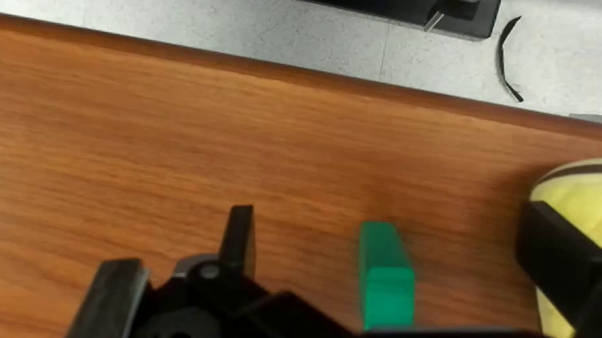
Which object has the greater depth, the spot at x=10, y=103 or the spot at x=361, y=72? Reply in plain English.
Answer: That's the spot at x=361, y=72.
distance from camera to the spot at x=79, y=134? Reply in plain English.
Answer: Approximately 0.218 m.
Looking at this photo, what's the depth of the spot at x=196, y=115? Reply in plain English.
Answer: About 0.211 m.
